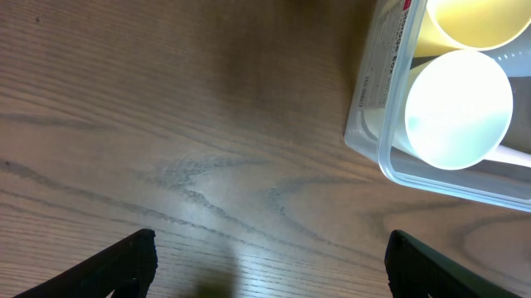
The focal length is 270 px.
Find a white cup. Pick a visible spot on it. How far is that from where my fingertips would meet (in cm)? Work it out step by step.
Where the fingertips would meet: at (265, 247), depth ≈ 9.5 cm
White cup: at (456, 111), depth ≈ 18.4 cm
Forward = object depth − fingertip depth = 18.4 − 9.5 = 8.9 cm
Right of the fingertips ≈ 13.1 cm
Down from the fingertips ≈ -6.2 cm
Total distance = √(forward² + right² + down²) = √(8.9² + 13.1² + (-6.2)²) = 17.0 cm
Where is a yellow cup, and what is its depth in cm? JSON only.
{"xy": [476, 25], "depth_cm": 19.4}
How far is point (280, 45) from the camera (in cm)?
24.4
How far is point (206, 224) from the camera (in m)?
0.262
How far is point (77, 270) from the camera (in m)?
0.065
